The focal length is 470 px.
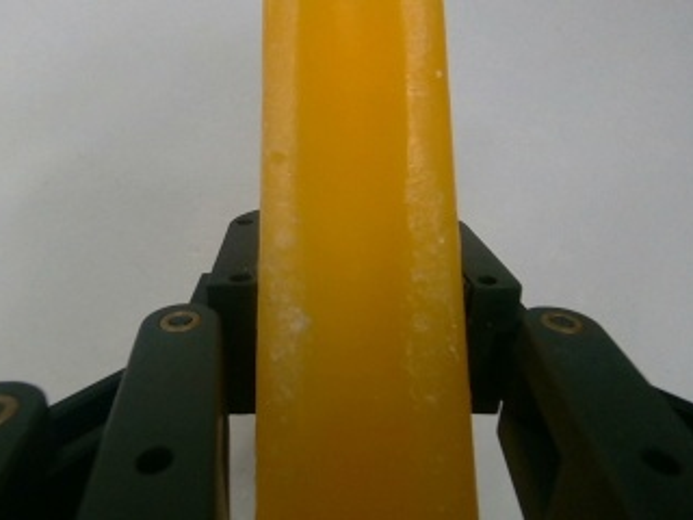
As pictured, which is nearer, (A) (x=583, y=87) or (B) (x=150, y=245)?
(B) (x=150, y=245)

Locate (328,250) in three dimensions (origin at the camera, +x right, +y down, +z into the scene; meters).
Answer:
(-0.003, -0.002, 0.076)

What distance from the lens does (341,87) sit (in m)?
0.081

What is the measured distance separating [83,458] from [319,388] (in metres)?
0.034

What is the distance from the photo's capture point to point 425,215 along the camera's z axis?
78 mm

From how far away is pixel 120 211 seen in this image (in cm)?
16.4

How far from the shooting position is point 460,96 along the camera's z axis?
0.642 ft

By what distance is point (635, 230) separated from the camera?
0.641 feet

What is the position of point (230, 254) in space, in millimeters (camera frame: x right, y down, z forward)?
(-23, -1, 93)

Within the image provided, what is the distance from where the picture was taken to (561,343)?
73mm

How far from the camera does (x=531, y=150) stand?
19.6cm

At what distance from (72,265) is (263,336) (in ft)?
0.386

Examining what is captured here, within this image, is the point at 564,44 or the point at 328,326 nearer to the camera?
the point at 328,326

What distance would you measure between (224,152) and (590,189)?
0.481 ft

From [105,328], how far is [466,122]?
0.518 feet

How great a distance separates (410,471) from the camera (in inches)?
2.71

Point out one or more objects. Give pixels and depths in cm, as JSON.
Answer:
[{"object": "yellow block", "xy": [358, 269], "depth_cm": 7.5}]
